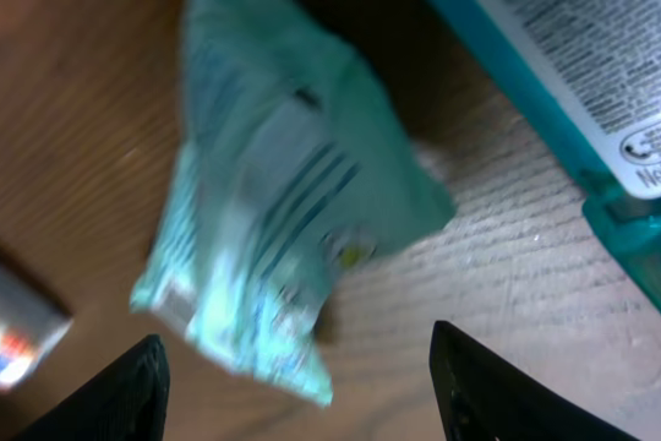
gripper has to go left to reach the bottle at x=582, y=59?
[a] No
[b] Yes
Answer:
[a] No
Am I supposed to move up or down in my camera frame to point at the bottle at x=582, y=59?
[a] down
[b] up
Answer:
[b] up
